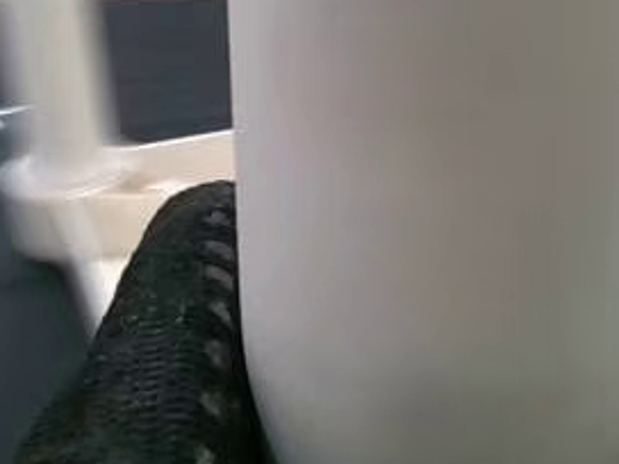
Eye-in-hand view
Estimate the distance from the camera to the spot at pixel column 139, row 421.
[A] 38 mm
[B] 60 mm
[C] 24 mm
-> B
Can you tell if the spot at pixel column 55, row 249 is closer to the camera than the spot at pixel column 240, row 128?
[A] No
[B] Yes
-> A
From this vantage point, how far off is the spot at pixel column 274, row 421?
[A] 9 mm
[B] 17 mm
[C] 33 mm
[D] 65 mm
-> D
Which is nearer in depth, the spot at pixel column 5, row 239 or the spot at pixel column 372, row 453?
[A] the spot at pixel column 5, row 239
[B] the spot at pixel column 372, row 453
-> B
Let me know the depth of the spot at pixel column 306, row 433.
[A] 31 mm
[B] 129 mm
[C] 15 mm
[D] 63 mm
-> D
